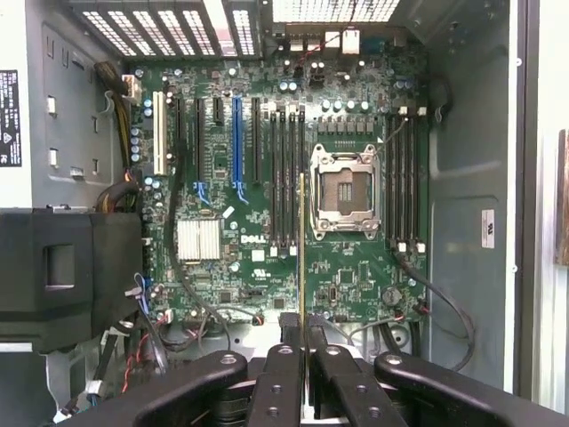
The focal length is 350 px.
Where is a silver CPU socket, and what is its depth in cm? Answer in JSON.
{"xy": [348, 192], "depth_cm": 38.1}
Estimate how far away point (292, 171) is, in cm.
38.1
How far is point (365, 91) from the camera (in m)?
0.381
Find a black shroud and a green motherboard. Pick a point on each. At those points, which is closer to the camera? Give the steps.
Black shroud: pixel (63, 266), depth ~ 25.3 cm
Green motherboard: pixel (249, 232), depth ~ 38.5 cm
Comparison: 25.3 < 38.5
Closer: black shroud
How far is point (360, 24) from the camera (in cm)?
34.1
